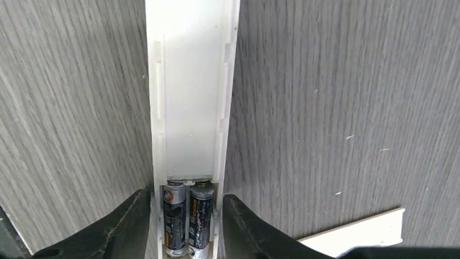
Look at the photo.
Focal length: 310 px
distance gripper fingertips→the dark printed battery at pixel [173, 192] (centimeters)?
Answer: 2.3 centimeters.
